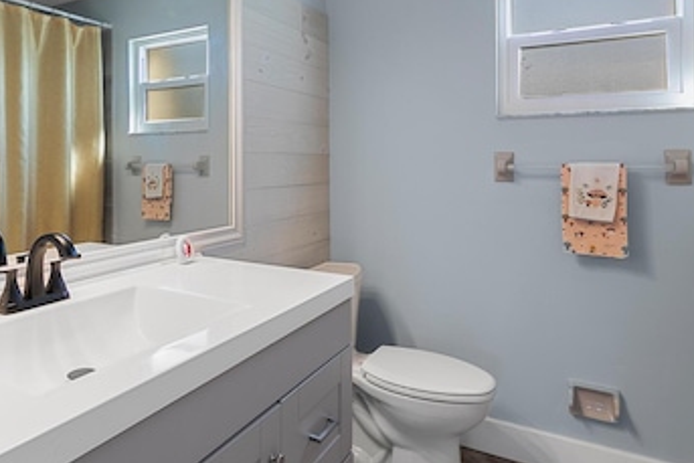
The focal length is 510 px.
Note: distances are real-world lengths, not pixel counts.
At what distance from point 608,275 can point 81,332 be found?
5.78 ft

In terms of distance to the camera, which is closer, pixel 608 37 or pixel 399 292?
pixel 608 37

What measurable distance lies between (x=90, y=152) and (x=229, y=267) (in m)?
0.49

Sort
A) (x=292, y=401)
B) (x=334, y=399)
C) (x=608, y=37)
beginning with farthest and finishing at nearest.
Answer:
(x=608, y=37), (x=334, y=399), (x=292, y=401)

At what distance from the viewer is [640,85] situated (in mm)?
1925

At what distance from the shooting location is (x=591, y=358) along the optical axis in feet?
6.77

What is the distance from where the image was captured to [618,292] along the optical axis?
2003 mm

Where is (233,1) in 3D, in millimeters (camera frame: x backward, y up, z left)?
(-1624, 792, 394)

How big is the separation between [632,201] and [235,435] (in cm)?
162

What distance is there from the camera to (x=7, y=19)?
99 cm

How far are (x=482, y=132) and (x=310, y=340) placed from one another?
1.26 metres

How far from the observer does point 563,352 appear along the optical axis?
210 centimetres

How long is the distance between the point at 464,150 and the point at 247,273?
1139mm

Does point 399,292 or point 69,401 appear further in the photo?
point 399,292

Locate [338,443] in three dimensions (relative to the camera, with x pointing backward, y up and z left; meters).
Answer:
(-1.37, -0.53, 0.04)

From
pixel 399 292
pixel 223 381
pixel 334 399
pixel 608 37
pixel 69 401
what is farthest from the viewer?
pixel 399 292

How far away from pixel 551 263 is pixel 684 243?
1.33 ft

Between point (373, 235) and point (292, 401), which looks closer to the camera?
point (292, 401)

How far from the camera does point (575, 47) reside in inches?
78.4

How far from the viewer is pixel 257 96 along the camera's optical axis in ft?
5.81

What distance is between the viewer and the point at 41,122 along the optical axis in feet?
3.58

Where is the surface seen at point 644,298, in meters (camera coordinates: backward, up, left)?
(-1.98, -0.21, -1.00)

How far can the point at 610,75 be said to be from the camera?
1.96 meters
